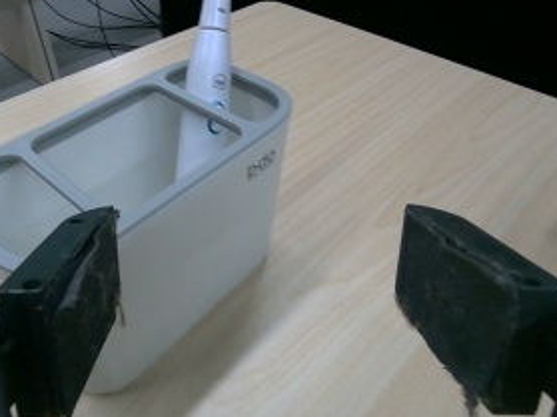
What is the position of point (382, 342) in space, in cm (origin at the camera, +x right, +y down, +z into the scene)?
(5.7, 7.5, 25.1)

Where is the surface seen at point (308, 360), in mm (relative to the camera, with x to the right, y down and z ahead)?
(15, 82, 237)

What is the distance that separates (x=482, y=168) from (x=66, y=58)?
1835 millimetres

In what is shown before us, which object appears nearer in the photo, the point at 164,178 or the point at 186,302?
the point at 186,302

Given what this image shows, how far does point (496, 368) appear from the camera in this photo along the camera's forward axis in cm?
7.6

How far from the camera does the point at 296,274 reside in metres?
0.275

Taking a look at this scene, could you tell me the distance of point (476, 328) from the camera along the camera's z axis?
0.080 metres

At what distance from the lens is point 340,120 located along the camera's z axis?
39.9cm

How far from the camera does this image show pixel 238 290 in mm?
261

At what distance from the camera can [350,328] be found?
0.255 m

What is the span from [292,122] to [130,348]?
257mm

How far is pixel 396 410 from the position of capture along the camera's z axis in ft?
0.739

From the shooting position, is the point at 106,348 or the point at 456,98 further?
the point at 456,98

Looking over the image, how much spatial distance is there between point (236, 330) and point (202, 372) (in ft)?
0.100

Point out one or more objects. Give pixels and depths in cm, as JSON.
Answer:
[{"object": "white electric toothbrush", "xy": [210, 52], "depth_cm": 20.4}, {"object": "white three-compartment holder", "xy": [202, 210], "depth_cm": 17.7}]

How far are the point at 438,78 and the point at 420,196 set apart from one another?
186 mm

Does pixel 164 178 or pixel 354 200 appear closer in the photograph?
pixel 164 178

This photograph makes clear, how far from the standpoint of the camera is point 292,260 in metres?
0.282
